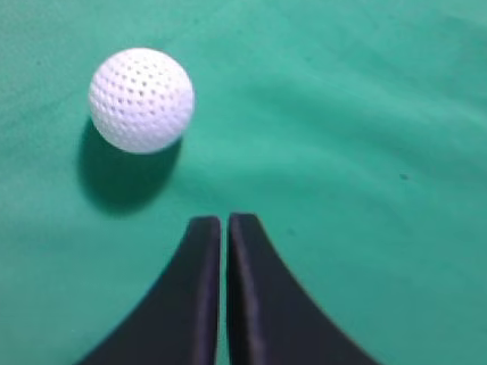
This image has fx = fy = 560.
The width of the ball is 3.9 centimetres.
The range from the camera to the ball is 20.0 centimetres.
